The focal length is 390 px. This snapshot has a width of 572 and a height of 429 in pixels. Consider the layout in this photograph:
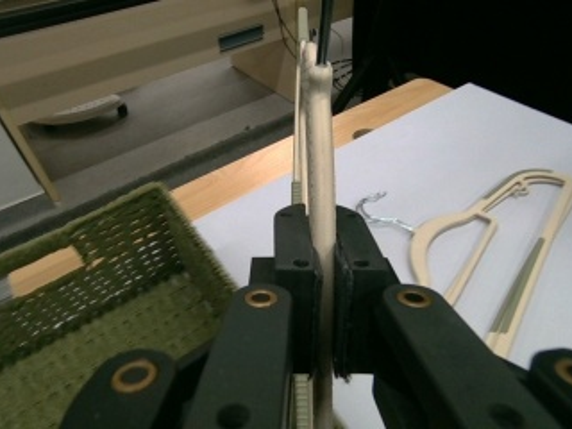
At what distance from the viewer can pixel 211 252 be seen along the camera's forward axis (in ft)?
0.976

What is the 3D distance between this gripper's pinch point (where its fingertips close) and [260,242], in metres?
0.353

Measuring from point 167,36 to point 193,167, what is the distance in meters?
0.495

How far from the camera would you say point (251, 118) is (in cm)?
184.3

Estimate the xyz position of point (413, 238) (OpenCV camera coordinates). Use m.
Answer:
(0.149, 0.028, 0.458)

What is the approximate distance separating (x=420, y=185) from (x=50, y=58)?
4.050 feet

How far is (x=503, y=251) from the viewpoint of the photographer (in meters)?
0.445

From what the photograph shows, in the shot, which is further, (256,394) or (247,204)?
(247,204)

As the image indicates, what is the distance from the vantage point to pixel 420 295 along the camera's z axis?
0.074 metres

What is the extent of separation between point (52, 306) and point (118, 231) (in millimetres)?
94

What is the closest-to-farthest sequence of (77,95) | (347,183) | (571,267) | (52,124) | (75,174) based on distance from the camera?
1. (571,267)
2. (347,183)
3. (77,95)
4. (75,174)
5. (52,124)

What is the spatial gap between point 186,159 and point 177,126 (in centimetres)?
28.1

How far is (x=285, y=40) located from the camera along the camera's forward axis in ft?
5.641

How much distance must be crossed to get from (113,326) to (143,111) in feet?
5.710

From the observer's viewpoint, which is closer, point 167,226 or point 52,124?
point 167,226

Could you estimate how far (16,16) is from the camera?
0.825m

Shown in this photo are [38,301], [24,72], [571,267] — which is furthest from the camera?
[24,72]

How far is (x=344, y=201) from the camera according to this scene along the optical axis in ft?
1.677

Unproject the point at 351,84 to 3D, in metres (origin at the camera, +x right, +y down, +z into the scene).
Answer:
(0.277, -0.553, 1.661)

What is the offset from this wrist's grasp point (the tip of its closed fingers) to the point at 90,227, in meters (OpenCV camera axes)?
(-0.179, 0.004, 0.221)

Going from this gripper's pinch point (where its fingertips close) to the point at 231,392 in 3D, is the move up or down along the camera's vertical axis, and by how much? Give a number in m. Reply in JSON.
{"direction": "down", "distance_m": 0.016}

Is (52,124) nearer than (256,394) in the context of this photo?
No

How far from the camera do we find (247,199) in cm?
51.9

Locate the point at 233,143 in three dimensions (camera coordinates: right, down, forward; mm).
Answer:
(-232, -310, 1696)

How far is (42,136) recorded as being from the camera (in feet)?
5.821

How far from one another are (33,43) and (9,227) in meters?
0.624

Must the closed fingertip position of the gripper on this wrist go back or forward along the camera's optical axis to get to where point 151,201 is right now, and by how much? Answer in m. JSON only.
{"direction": "forward", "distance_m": 0.249}
